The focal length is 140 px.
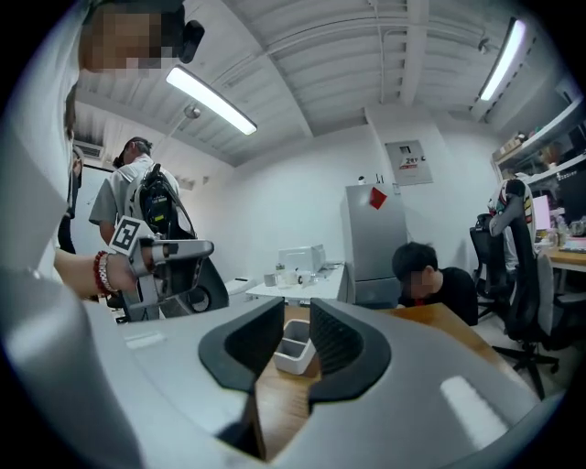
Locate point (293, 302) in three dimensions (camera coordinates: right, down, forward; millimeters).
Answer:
(-10, 467, 847)

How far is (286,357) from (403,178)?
1.866 m

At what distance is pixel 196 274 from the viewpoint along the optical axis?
23.5 cm

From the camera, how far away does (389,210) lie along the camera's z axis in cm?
106.0

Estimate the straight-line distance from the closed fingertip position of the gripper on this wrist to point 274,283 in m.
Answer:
0.955

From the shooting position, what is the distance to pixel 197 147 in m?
1.894

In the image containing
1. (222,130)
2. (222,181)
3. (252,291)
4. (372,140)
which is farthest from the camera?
(222,181)

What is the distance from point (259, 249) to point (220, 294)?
1.506 metres

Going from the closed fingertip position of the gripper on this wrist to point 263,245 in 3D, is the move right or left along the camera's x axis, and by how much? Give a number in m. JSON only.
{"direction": "left", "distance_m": 0.511}

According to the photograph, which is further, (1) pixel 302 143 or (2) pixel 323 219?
(1) pixel 302 143

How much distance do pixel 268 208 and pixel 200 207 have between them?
2210 millimetres

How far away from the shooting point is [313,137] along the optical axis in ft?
6.535

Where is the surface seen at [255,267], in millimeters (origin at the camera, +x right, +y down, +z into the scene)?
(-680, 618, 2259)

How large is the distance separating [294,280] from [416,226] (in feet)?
4.638

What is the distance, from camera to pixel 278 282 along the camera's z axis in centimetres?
91.7

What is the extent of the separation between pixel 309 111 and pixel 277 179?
1171mm

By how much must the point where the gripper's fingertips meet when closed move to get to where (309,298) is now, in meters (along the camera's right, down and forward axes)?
(0.083, 0.308, 0.598)

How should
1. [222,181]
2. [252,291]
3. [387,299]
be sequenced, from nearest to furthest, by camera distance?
[252,291], [387,299], [222,181]

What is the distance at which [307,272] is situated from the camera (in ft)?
3.113

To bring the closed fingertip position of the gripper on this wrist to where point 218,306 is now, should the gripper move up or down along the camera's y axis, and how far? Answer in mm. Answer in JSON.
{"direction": "down", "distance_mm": 400}

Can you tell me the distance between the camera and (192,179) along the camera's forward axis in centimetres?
319.8

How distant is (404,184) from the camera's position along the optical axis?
4.212 ft

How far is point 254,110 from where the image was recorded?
1.555m

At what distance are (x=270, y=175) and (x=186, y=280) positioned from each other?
7.606 ft

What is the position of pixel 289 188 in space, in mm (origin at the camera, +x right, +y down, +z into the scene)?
(-80, -675, 2087)

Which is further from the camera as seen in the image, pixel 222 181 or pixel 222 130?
pixel 222 181

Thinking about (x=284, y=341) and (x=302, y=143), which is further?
(x=302, y=143)
